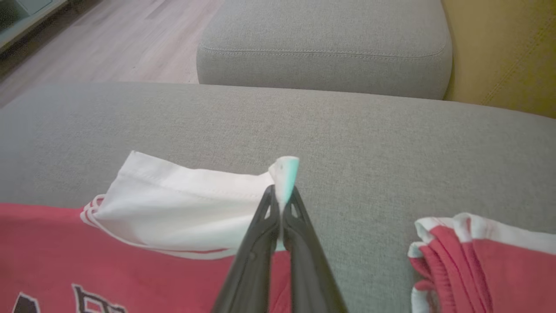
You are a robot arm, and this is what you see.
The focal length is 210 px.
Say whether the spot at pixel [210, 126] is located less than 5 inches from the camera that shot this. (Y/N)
N
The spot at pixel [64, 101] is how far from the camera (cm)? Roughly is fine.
~40 centimeters
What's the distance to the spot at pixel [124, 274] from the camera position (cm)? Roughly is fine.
~18 centimeters
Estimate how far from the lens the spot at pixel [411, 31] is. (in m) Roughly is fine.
~0.40 meters
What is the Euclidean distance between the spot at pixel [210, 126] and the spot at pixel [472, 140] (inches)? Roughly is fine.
~13 inches
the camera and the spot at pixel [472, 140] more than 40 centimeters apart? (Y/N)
N
